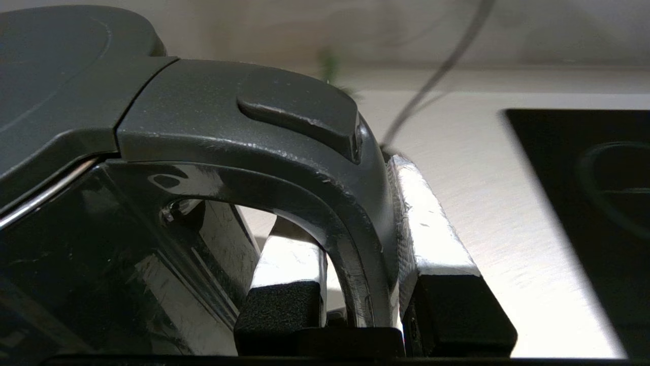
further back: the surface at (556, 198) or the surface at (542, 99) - the surface at (542, 99)
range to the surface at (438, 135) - 51.8 cm
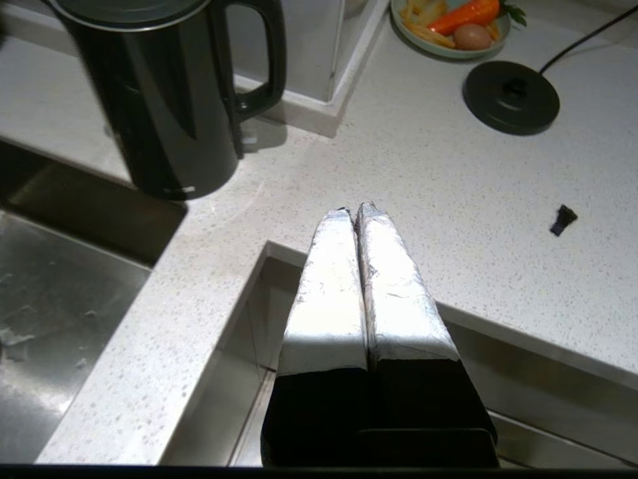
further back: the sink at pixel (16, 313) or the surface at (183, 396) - the sink at pixel (16, 313)
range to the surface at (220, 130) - 44.6 cm
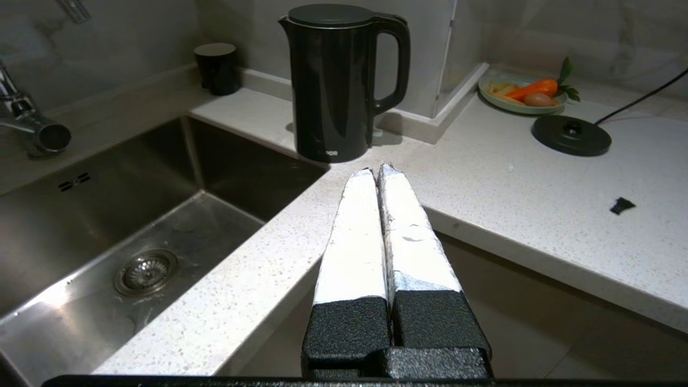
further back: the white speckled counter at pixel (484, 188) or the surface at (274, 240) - the white speckled counter at pixel (484, 188)
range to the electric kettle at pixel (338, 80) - 50.9 cm
